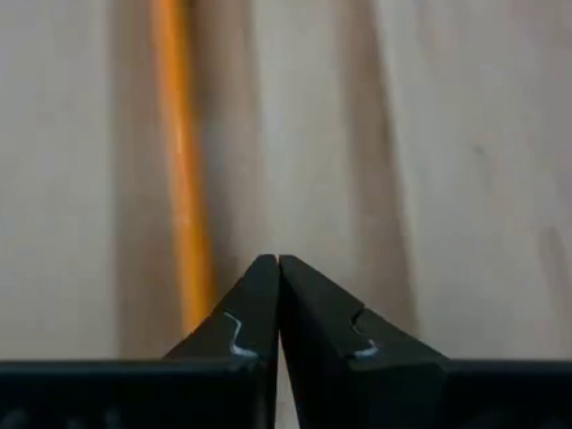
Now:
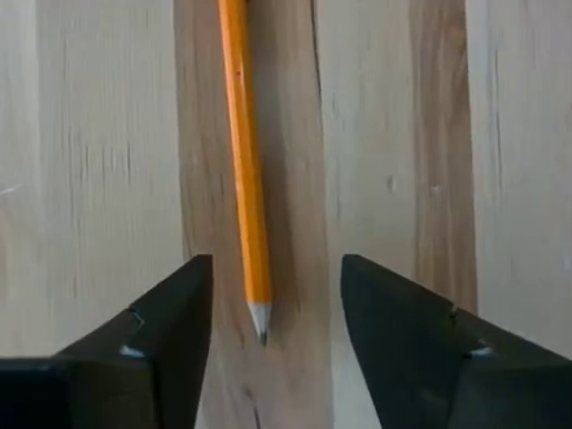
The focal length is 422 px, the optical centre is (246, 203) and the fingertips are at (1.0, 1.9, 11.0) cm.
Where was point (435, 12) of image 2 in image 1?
[356, 65]
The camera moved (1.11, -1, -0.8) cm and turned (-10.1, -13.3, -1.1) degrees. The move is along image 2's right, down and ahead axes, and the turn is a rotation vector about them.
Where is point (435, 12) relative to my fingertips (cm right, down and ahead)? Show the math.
Match in image 1: (356, 65)
Lens distortion: small
With the camera's turn undone = (356, 65) rotated by (10.1, 13.3, 1.1) degrees = (489, -39)
Disparity in x = 489 - 435 = 54 px
Pixels from centre = 489 - 246 = 243 px
Depth = (focal length · move right - pixels from centre · move ahead) / disparity = (422 · 1.11 - 243 · (-0.8)) / 54 = (468.42 - (-194.4)) / 54 = 662.82 / 54 = 12.3 cm
Right of the camera = (x - centre x) · depth / focal length = (435 - 246) · 12.3 / 422 = 5.5 cm
Down from the camera = (y - centre y) · depth / focal length = (12 - 203) · 12.3 / 422 = -5.6 cm
From the fingertips = (right, down, depth) - fingertips = (5.5, -5.6, 12.3) - (1.0, 1.9, 11.0) = (4.5, -7.5, 1.3) cm
Between the fingers? no
